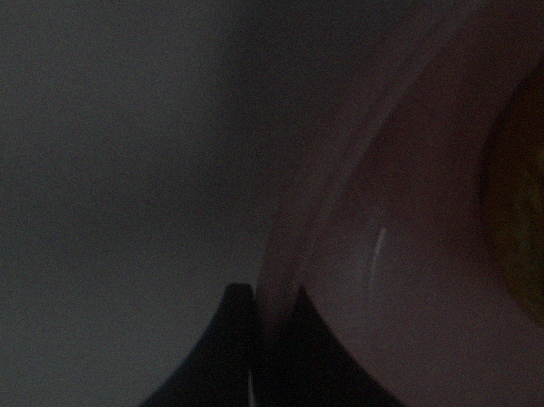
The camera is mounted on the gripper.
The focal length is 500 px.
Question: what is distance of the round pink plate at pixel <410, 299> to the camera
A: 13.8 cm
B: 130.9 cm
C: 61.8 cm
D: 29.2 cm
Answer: A: 13.8 cm

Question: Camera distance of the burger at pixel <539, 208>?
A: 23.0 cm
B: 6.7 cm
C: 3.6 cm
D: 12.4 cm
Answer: D: 12.4 cm

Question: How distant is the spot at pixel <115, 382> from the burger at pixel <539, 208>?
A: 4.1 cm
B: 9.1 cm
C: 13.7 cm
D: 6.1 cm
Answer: C: 13.7 cm

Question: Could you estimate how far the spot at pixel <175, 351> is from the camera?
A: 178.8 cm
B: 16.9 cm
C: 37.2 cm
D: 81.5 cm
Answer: B: 16.9 cm

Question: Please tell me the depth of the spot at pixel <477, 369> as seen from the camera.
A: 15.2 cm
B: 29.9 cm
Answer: A: 15.2 cm

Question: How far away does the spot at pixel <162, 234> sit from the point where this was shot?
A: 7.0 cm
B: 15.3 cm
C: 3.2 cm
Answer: B: 15.3 cm

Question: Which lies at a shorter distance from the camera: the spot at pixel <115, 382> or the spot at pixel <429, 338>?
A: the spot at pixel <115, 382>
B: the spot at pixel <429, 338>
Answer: B: the spot at pixel <429, 338>

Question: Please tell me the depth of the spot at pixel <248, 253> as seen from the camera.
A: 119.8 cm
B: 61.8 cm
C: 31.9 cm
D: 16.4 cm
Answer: D: 16.4 cm

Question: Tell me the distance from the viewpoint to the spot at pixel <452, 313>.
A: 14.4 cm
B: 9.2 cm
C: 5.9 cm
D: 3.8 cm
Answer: A: 14.4 cm

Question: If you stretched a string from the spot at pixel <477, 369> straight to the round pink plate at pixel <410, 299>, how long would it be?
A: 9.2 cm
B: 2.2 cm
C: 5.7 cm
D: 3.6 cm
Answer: D: 3.6 cm

